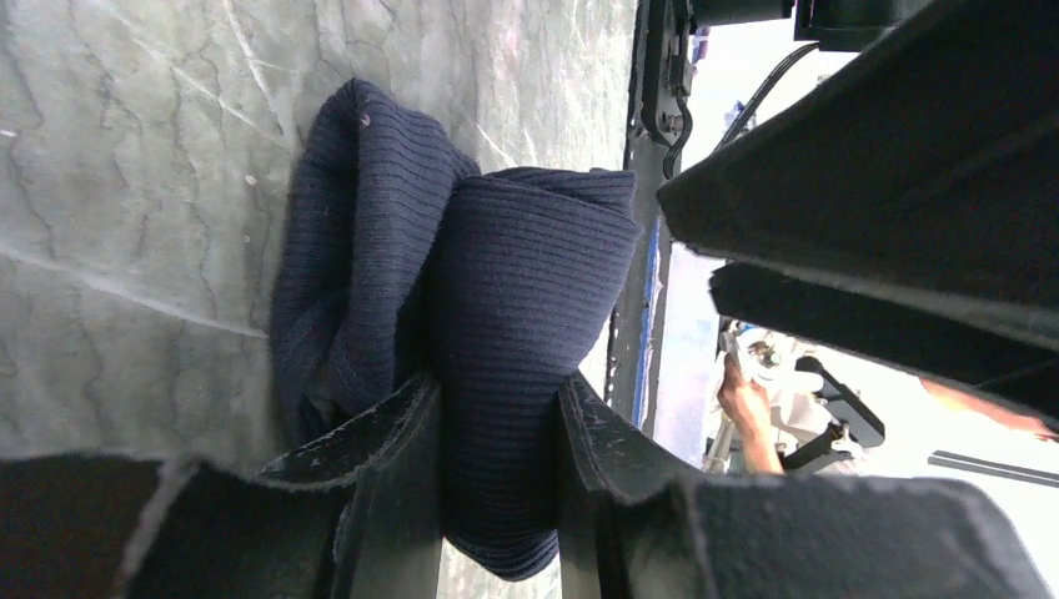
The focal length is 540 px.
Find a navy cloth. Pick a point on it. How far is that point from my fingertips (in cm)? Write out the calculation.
Where the fingertips would meet: pixel (506, 366), depth ≈ 14.9 cm
Navy cloth: pixel (453, 267), depth ≈ 11.2 cm
Forward = object depth − fingertip depth = 11.2 − 14.9 = -3.7 cm
Right of the fingertips ≈ -0.9 cm
Down from the fingertips ≈ -2.5 cm
Distance = √(forward² + right² + down²) = √((-3.7)² + (-0.9)² + (-2.5)²) = 4.6 cm
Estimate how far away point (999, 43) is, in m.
0.076
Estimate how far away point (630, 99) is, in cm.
28.8
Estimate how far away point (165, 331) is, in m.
0.083
